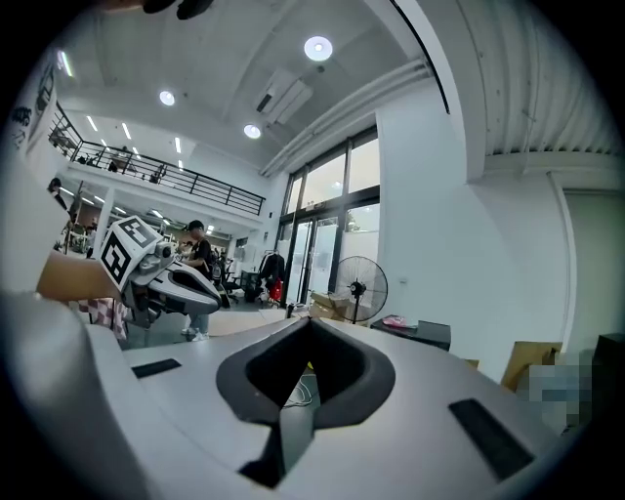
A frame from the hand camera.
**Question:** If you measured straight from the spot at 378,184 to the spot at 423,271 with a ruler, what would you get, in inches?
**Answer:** That's roughly 68.6in.

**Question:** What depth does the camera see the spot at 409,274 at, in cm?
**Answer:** 152.8cm from the camera.

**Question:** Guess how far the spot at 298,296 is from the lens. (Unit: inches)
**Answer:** I'd say 133.2in.

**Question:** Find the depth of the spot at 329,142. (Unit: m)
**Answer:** Around 3.524m.

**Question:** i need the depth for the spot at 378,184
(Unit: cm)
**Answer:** Approximately 242.0cm.

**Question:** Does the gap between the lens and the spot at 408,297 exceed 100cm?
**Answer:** yes

